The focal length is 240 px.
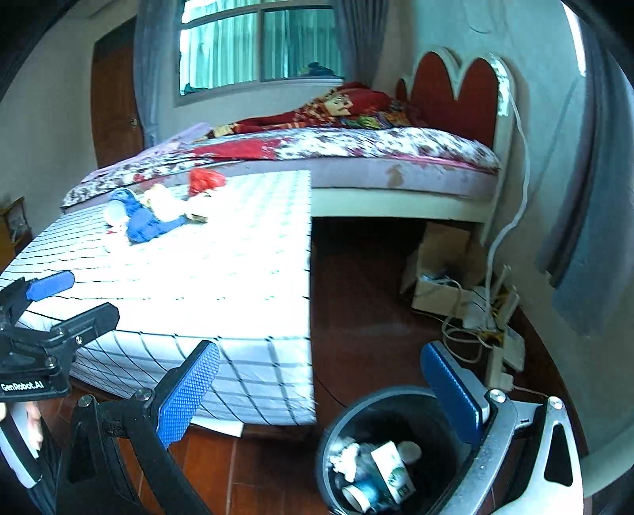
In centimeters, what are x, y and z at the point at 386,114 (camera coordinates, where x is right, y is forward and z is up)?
(39.2, 115.4, 92.0)

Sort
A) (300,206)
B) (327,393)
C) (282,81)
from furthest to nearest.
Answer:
(282,81)
(327,393)
(300,206)

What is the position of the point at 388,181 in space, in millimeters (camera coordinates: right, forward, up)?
(212, 692, 285)

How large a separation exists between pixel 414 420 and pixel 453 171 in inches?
28.58

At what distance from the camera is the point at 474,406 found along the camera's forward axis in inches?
2.38

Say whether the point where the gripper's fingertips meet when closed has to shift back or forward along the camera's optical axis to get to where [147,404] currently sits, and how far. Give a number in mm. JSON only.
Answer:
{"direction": "back", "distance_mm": 71}

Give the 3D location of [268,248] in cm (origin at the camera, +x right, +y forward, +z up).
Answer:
(-5.7, 27.3, 2.9)

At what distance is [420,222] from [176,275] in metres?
0.950

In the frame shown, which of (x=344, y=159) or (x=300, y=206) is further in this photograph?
(x=344, y=159)

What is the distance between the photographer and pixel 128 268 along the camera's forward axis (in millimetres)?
259

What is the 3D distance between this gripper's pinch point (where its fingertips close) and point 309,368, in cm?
10.3

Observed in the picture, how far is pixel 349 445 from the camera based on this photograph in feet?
1.335

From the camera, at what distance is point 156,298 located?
0.207m

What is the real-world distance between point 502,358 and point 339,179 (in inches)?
28.15

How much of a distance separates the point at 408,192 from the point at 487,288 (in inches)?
15.66

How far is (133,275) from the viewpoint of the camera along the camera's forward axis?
0.245 meters

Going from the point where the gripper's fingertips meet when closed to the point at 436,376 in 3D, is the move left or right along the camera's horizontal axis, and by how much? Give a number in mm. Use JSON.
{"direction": "right", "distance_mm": 49}

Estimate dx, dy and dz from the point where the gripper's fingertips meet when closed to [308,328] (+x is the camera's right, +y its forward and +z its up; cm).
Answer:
(-1.0, 6.1, -0.7)

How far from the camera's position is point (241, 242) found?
29.1cm

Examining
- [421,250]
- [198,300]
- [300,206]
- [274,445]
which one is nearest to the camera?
[198,300]

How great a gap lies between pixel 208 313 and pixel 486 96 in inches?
43.96

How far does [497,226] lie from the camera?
75.1 cm

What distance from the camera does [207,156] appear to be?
0.634 m

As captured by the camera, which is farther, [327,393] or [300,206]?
[327,393]

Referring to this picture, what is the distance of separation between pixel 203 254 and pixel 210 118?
6.845 feet

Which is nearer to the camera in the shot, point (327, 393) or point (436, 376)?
point (436, 376)

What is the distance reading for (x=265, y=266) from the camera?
9.62 inches
